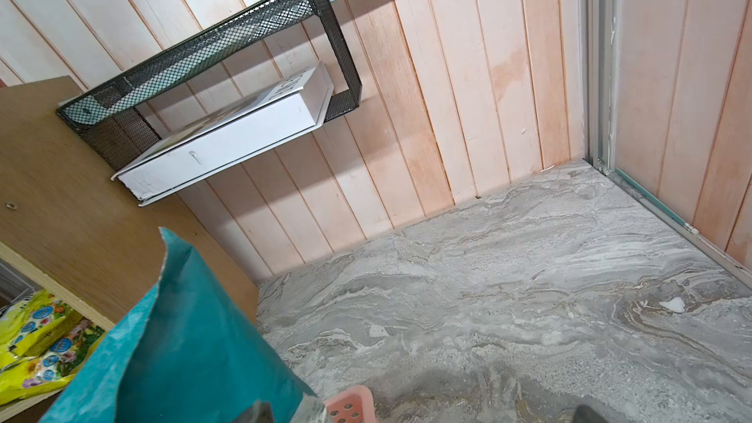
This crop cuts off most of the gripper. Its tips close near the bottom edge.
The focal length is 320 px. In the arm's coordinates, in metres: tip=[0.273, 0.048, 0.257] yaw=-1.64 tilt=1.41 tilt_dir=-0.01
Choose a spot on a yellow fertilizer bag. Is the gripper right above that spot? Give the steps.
Yellow fertilizer bag: at (45, 324)
Spot straight below the gripper: below the image
Offset right in the image ≈ -0.384 m
Offset up in the image ≈ 0.150 m
Image right, in the arm's axes = (cos(yaw), sin(yaw)) = (cos(-1.64), sin(-1.64)) = (-0.069, -0.998)
Image up, in the arm's axes = (-sin(yaw), cos(yaw)) = (0.998, -0.069)
Move = offset right × image right + offset up × image up = -0.384 × (-0.069, -0.998) + 0.150 × (0.998, -0.069) = (0.176, 0.373) m
Target = tip + move = (0.273, 0.048) + (0.176, 0.373) = (0.449, 0.421) m
Distance to move = √(0.176² + 0.373²) = 0.412 m
Lined up (within 0.02 m)? 0.412 ≥ 0.02, so no
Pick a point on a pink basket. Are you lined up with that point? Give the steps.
Pink basket: at (351, 409)
Spot straight below the gripper: below the image
Offset right in the image ≈ -0.144 m
Offset up in the image ≈ 0.117 m
Image right, in the arm's axes = (cos(yaw), sin(yaw)) = (cos(-1.64), sin(-1.64)) = (-0.069, -0.998)
Image up, in the arm's axes = (-sin(yaw), cos(yaw)) = (0.998, -0.069)
Move = offset right × image right + offset up × image up = -0.144 × (-0.069, -0.998) + 0.117 × (0.998, -0.069) = (0.127, 0.136) m
Target = tip + move = (0.273, 0.048) + (0.127, 0.136) = (0.400, 0.184) m
Distance to move = √(0.127² + 0.136²) = 0.186 m
Lined up (within 0.02 m)? 0.186 ≥ 0.02, so no
